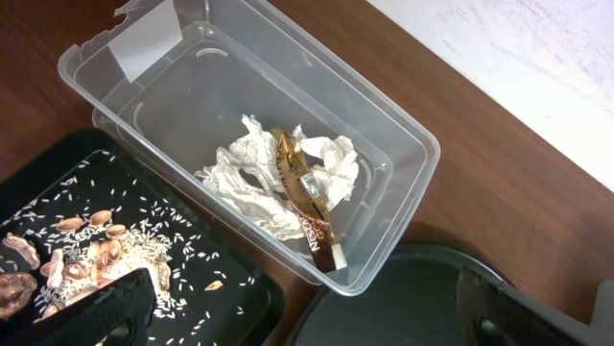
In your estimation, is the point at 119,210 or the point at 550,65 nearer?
the point at 119,210

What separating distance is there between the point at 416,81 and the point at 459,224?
22.0cm

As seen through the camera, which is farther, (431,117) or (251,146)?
(431,117)

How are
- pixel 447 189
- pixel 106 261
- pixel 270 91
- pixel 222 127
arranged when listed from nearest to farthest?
pixel 106 261 → pixel 222 127 → pixel 270 91 → pixel 447 189

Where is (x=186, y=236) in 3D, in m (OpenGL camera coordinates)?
(-0.129, -0.067, -0.331)

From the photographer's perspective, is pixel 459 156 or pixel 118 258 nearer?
pixel 118 258

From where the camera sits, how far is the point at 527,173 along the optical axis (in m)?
0.48

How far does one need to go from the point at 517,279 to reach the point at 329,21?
454mm

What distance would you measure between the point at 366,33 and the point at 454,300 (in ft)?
1.30

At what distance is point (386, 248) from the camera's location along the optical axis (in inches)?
10.97

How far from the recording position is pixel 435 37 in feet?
1.58

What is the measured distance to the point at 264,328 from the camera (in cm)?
32.4

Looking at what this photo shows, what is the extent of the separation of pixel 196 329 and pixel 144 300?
0.851 feet

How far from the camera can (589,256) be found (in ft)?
1.52

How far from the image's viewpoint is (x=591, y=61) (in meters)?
0.39

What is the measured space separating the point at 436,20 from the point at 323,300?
16.62 inches

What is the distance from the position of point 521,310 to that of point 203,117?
361mm

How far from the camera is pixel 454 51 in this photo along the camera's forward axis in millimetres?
481

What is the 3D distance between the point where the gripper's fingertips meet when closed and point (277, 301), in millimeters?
261

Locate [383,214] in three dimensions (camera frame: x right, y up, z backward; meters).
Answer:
(0.082, -0.044, -0.340)

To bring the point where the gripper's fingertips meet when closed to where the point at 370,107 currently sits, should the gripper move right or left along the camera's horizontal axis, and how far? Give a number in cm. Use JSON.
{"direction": "right", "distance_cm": 7.1}

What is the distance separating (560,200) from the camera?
0.48 m

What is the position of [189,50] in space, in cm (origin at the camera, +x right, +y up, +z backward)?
(-14.8, 15.4, -38.8)

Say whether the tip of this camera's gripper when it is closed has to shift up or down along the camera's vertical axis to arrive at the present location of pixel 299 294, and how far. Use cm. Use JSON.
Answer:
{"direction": "down", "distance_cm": 10.0}

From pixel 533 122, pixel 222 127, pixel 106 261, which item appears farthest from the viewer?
pixel 533 122

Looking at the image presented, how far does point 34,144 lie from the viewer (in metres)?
0.32

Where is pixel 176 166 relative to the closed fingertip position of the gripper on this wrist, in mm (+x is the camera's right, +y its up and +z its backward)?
(-108, 40, -162)
